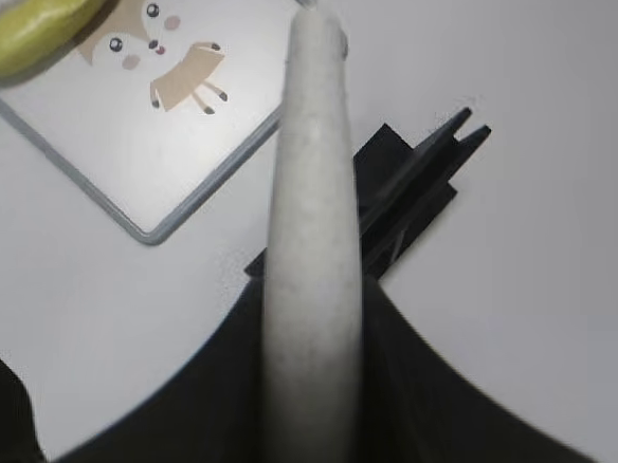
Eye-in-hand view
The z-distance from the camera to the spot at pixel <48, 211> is 15.1 in.
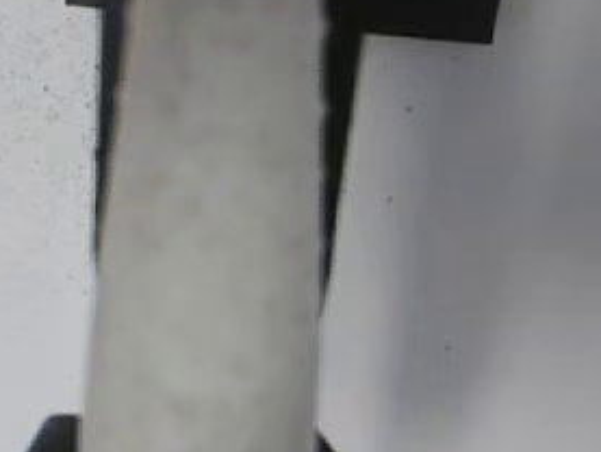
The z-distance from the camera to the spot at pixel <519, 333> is 8.9 in.
